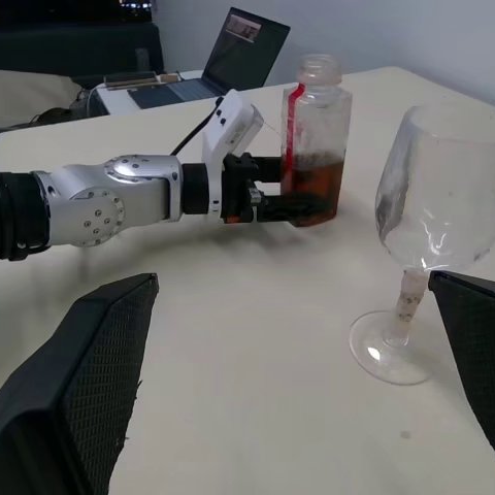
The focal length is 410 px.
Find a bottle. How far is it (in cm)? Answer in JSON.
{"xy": [317, 105], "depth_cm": 33.0}
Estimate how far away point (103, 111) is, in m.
0.953
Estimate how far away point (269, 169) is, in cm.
39.0
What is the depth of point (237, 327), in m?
0.317
